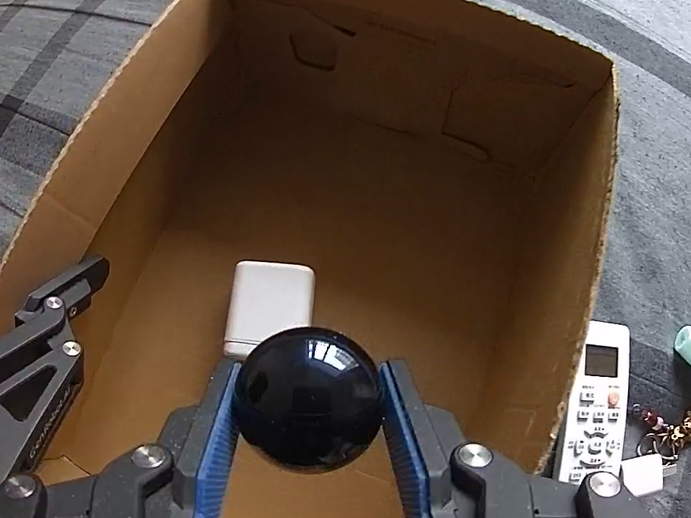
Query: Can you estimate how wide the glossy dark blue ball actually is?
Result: 3.5 centimetres.
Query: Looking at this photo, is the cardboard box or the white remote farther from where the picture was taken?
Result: The cardboard box.
